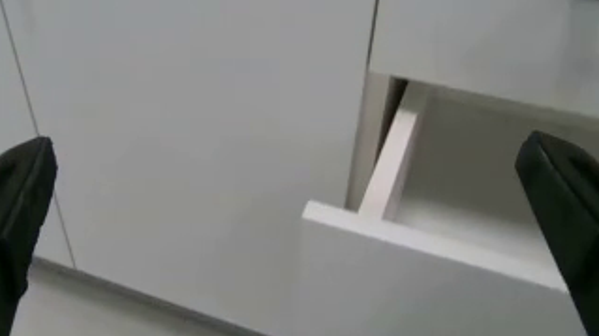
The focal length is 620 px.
How far is the drawer at pixel (438, 280) from me, looking through this camera?
A) 107.9 centimetres
B) 76.6 centimetres
C) 38.6 centimetres
D) 54.4 centimetres
Answer: C
What's the camera depth reading for the point at (209, 320)?
A) 89.9 centimetres
B) 193.7 centimetres
Answer: A
Which has the larger distance to the camera, the point at (592, 92) or the point at (444, 246)?
A) the point at (444, 246)
B) the point at (592, 92)
Answer: B
Compared to the point at (370, 222), how much farther from the lens is the point at (102, 36)?
A) 20.0 centimetres
B) 38.6 centimetres
Answer: A
